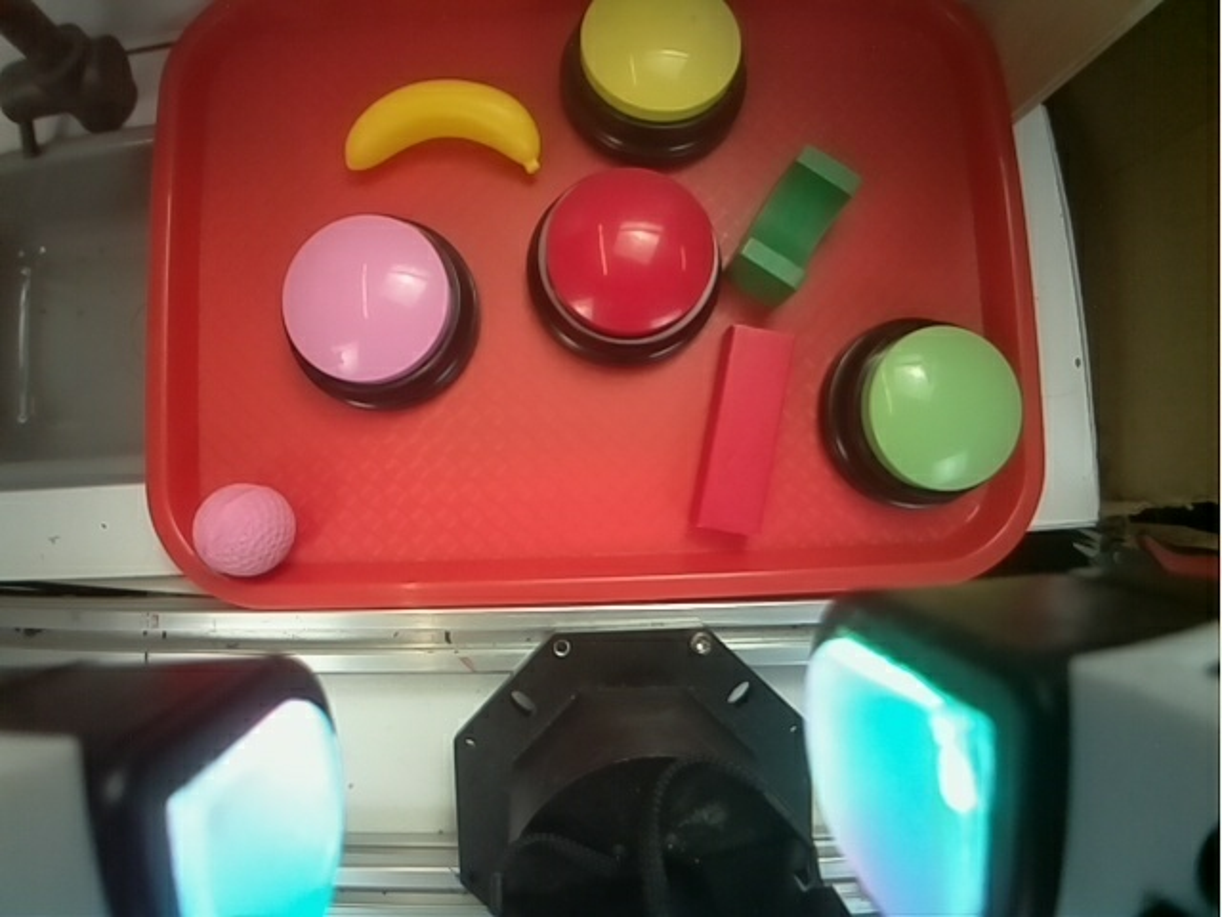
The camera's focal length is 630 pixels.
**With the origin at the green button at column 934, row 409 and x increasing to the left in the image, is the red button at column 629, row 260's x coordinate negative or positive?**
positive

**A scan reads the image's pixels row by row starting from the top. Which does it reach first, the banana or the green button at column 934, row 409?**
the banana

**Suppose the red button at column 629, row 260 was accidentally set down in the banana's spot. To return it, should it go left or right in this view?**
right

